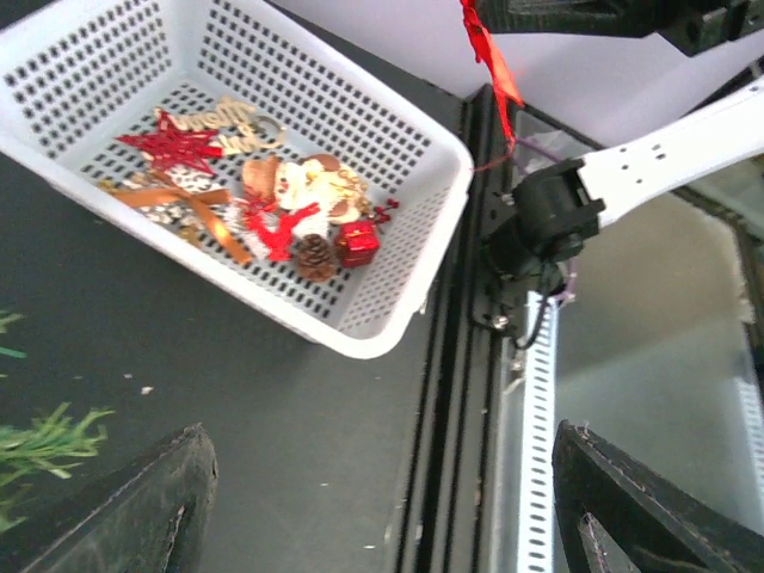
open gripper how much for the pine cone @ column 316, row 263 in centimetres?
3.6
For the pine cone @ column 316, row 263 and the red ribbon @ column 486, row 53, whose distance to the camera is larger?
pine cone
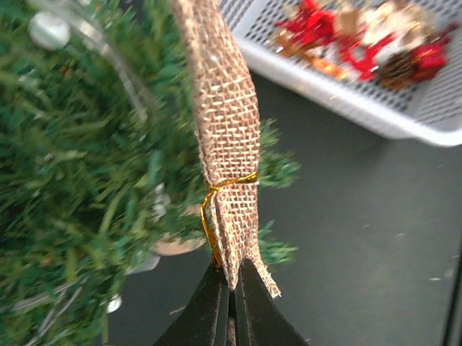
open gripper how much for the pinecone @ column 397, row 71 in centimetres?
4.2
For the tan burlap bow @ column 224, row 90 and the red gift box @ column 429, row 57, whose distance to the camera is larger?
red gift box
